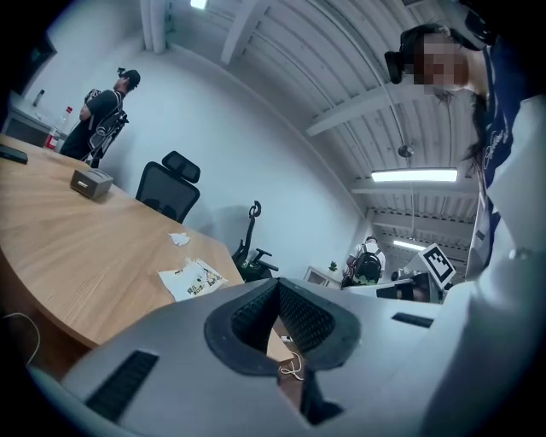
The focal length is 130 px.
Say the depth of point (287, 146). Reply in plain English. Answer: About 193 cm.
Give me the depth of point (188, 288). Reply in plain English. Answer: Somewhere near 23 cm.
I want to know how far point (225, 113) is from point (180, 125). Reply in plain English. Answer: About 62 cm apart.
